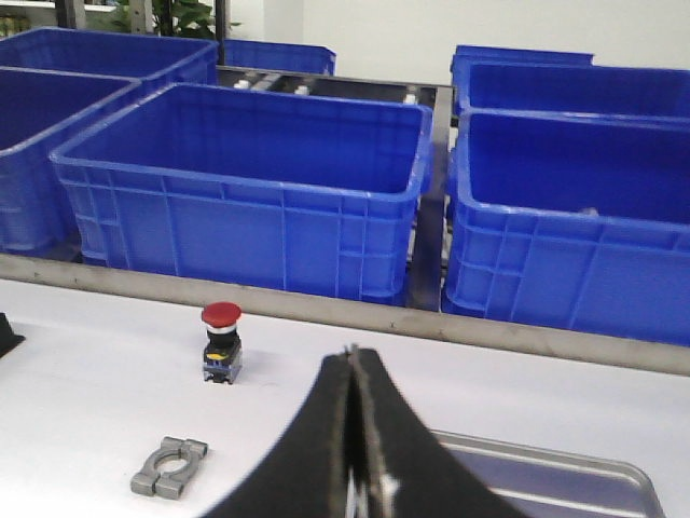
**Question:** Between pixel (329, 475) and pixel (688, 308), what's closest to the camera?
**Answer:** Pixel (329, 475).

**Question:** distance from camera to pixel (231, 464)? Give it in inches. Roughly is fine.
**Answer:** 17 inches.

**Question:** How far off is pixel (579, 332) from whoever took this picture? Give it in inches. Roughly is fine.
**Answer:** 23 inches.

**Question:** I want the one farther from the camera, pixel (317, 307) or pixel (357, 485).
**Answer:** Pixel (317, 307).

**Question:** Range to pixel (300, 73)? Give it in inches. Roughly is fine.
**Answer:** 59 inches.

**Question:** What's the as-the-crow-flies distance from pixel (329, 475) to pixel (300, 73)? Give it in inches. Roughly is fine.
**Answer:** 60 inches.

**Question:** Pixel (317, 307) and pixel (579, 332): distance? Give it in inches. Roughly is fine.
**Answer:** 11 inches.

